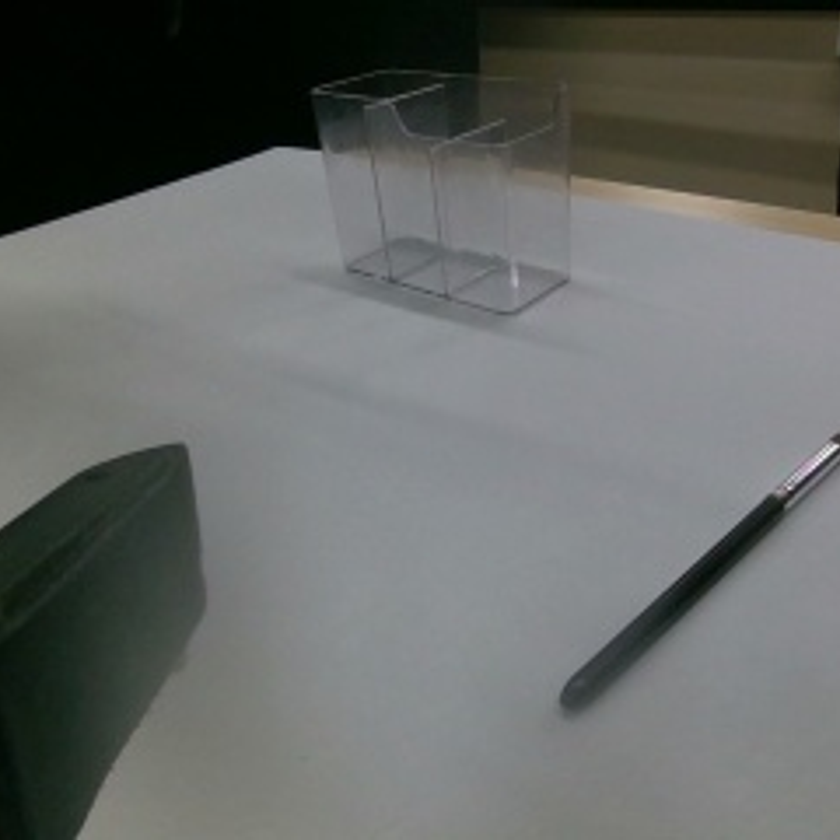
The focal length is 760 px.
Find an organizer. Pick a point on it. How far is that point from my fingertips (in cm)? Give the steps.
Where the fingertips would meet: at (559, 463), depth ~ 11.2 cm
Organizer: at (442, 141), depth ~ 34.9 cm
Forward = object depth - fingertip depth = 34.9 - 11.2 = 23.7 cm
Right of the fingertips ~ -3.5 cm
Down from the fingertips ~ -13.4 cm
Straight-line distance = sqrt(forward**2 + right**2 + down**2) = sqrt(23.7**2 + (-3.5)**2 + (-13.4)**2) = 27.4 cm
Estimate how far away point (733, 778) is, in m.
0.176
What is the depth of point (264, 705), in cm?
20.2
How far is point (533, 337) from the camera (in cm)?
36.1
